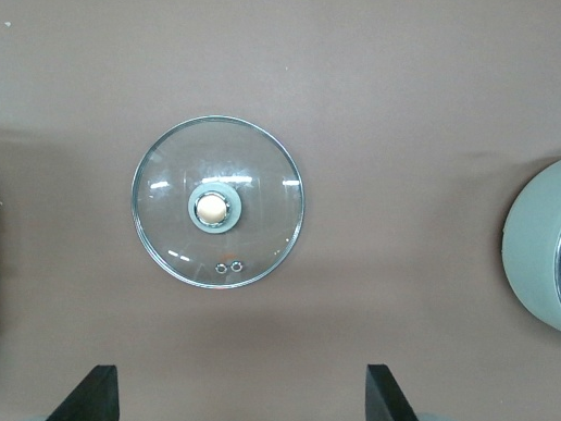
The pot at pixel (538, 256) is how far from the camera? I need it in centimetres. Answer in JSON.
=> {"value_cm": 49.7}
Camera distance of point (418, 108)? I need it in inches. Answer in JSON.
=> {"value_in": 22.5}
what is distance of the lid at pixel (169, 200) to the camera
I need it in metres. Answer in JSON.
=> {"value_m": 0.581}
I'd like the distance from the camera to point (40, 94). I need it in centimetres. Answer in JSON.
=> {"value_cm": 56.4}
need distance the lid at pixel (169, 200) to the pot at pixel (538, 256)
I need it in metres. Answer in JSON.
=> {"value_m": 0.470}
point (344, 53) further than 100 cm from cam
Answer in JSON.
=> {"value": false}
